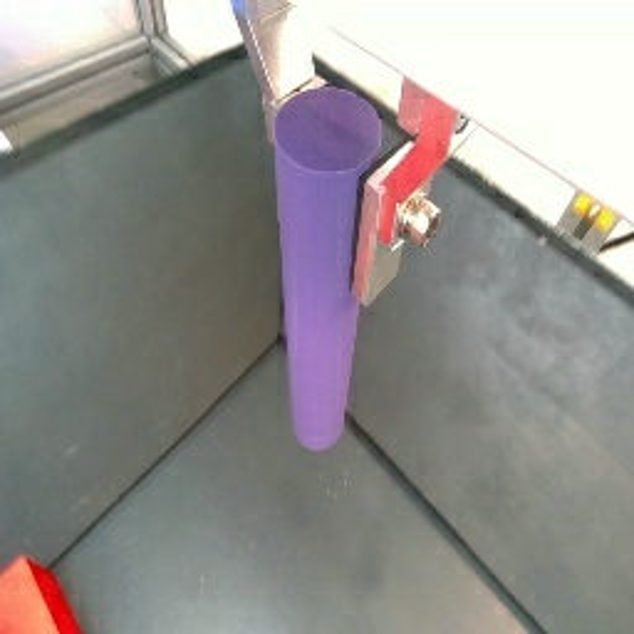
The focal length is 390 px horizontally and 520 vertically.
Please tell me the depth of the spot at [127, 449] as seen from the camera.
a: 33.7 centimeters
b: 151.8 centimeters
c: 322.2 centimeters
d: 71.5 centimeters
a: 33.7 centimeters

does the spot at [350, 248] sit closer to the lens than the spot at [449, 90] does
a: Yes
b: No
b: No

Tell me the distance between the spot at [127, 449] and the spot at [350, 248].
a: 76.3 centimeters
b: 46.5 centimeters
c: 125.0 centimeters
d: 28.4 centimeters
d: 28.4 centimeters

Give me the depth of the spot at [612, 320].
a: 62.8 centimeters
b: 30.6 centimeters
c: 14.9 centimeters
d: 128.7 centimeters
b: 30.6 centimeters

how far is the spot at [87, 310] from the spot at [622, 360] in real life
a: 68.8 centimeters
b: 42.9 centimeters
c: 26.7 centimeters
b: 42.9 centimeters

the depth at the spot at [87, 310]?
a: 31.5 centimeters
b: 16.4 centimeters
a: 31.5 centimeters

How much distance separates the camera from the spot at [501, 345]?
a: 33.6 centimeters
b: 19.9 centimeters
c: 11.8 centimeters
a: 33.6 centimeters

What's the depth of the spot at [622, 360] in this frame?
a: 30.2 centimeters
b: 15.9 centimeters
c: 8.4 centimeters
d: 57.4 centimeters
a: 30.2 centimeters

